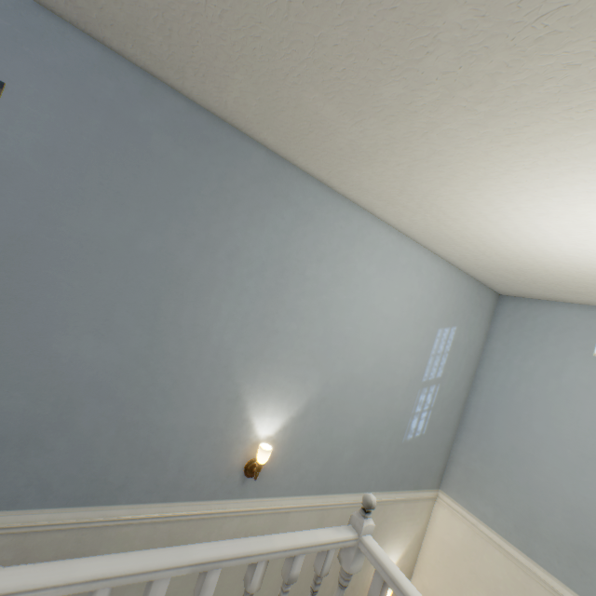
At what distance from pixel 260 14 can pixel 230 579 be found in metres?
3.41

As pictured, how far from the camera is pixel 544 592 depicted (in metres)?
2.59

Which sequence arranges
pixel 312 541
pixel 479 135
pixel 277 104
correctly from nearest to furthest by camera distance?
pixel 312 541
pixel 479 135
pixel 277 104

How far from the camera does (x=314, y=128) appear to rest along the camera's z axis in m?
1.60

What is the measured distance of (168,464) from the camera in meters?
1.93

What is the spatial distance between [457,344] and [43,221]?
12.0 ft

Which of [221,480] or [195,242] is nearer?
[195,242]

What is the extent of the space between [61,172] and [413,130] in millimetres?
1715

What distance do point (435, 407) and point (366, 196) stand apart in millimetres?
2444

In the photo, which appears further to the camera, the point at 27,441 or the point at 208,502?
the point at 208,502

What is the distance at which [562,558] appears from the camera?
2.56 meters

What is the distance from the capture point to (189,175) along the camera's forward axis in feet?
5.81

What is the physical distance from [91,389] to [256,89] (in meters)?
1.81

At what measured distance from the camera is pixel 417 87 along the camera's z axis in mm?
1134

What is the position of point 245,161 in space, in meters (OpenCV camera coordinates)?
(-0.34, -0.88, 1.92)

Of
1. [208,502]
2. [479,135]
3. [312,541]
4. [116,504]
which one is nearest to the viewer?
[312,541]

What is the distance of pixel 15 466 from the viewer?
1.55 m

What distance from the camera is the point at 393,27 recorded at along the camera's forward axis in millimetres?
948

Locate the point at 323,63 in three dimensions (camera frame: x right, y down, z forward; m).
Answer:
(0.10, -0.92, 1.17)

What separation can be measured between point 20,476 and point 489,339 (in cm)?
426

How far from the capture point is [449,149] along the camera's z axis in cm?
141

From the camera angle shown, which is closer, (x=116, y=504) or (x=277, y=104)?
(x=277, y=104)

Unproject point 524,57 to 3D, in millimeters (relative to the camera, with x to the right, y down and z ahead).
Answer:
(690, -732, 907)
